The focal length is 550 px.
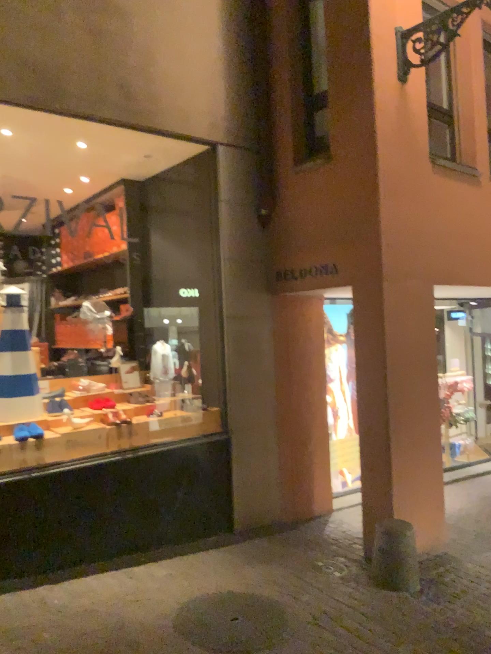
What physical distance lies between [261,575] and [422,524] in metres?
1.43

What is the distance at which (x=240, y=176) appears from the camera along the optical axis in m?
4.95

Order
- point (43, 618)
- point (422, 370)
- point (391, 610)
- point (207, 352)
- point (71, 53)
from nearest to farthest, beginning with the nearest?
1. point (43, 618)
2. point (391, 610)
3. point (71, 53)
4. point (422, 370)
5. point (207, 352)

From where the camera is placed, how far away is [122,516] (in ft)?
13.6

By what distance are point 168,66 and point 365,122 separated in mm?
1653

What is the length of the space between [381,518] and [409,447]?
23.2 inches

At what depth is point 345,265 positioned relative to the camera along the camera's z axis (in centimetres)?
429

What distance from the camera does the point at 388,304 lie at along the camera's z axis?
4.31 m

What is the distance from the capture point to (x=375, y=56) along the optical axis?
4238mm

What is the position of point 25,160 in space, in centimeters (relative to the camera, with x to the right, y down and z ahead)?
(-190, -138, 479)

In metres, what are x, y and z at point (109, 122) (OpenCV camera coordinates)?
(-1.01, -1.48, 4.14)

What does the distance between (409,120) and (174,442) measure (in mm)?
3263

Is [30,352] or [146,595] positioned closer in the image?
[146,595]

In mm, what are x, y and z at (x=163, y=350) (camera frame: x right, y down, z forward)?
(-731, 273, 4984)

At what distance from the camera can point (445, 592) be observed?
3.67m

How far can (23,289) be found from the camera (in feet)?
14.1

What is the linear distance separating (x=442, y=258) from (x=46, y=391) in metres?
3.39

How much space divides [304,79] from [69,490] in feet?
12.3

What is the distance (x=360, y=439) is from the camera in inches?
167

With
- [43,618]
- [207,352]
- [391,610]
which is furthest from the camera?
[207,352]

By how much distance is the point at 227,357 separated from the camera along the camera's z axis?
4.83m

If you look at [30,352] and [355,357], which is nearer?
[355,357]

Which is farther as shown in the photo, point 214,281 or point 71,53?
point 214,281
